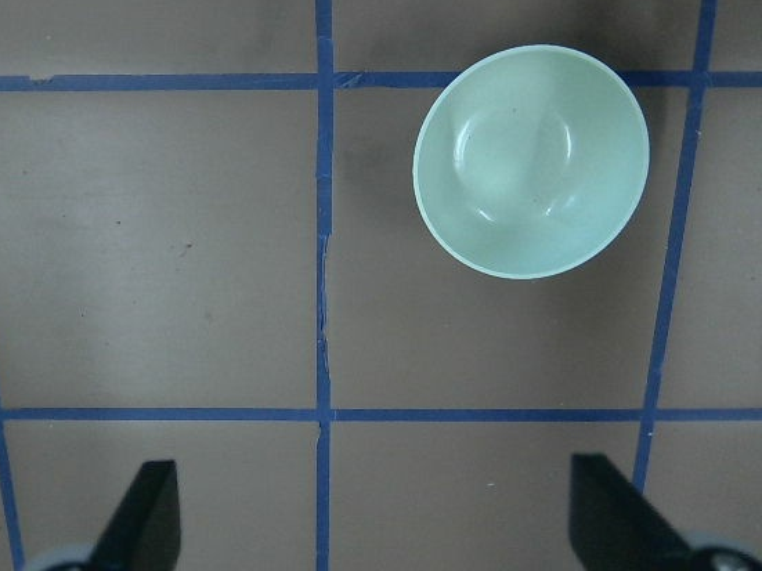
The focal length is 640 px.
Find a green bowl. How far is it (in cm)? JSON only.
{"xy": [530, 170], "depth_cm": 41.8}
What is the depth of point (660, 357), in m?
0.46
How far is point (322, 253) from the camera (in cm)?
44.2
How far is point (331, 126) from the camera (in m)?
0.42
